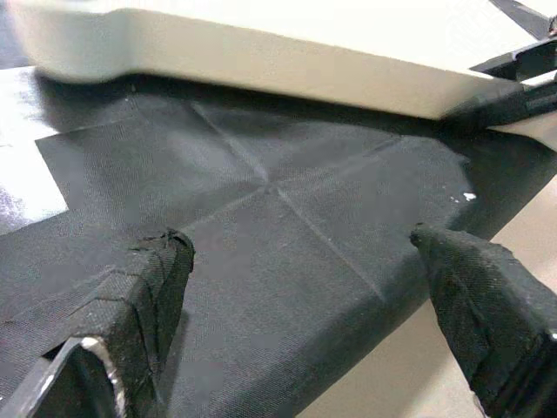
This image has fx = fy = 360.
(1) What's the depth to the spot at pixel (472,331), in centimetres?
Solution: Estimated at 7.7 centimetres.
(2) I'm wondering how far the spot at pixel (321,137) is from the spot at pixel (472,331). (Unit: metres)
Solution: Approximately 0.172 metres.
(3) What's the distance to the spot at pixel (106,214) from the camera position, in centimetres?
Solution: Its depth is about 15.5 centimetres.
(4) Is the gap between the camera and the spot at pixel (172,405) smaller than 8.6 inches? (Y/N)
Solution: Y
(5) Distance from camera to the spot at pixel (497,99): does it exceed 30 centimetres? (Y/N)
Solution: N
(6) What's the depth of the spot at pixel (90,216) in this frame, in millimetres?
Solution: It's 152 millimetres away.
